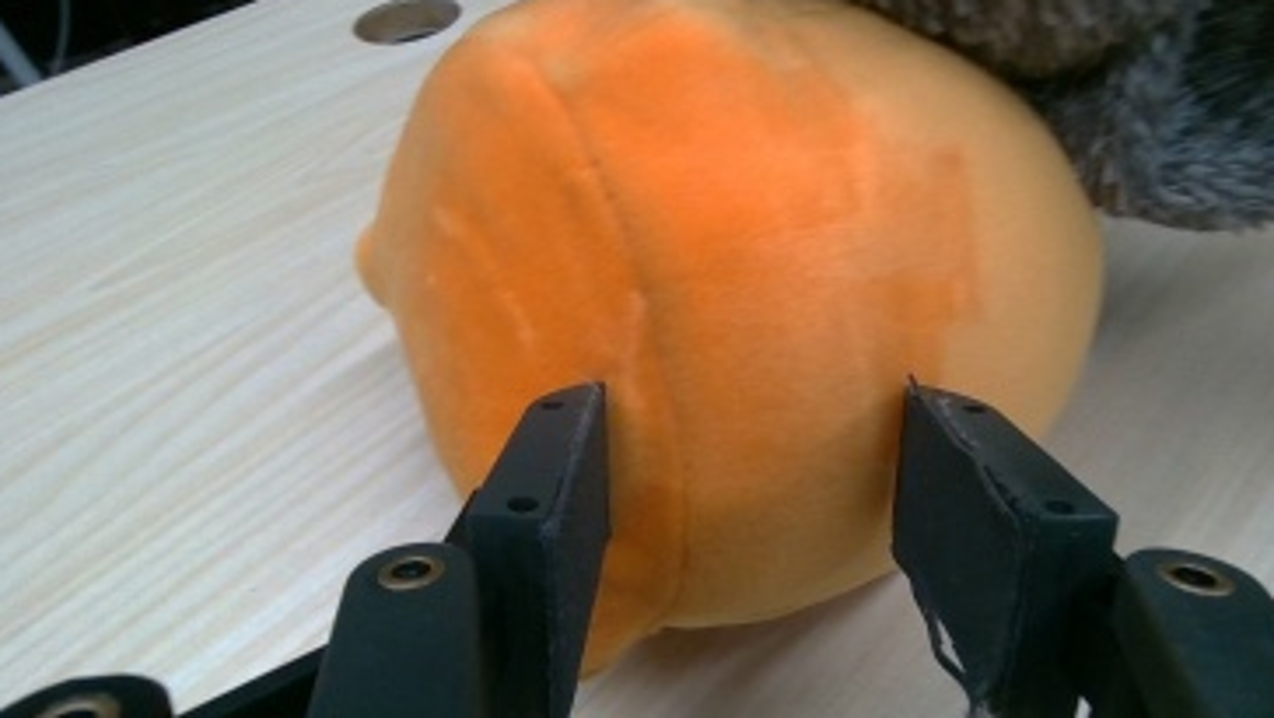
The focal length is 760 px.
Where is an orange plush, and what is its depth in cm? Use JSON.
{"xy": [733, 211], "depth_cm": 11.5}
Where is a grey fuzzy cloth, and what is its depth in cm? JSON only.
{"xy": [1233, 103], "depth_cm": 14.8}
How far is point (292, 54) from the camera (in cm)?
33.6
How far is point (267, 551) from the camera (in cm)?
17.3
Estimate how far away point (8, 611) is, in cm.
16.7
